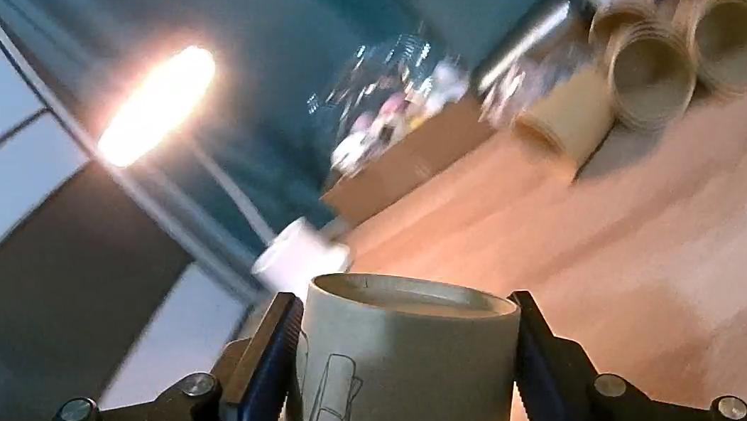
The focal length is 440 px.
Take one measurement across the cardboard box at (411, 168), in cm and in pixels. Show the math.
Actual span ≈ 6.4 cm
Opposite edges: (395, 144), (422, 183)
Span in pixels = √((422 - 395)² + (183 - 144)²) = 47 px
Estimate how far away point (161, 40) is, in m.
0.58
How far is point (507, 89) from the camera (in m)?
0.45
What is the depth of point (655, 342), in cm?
18.3
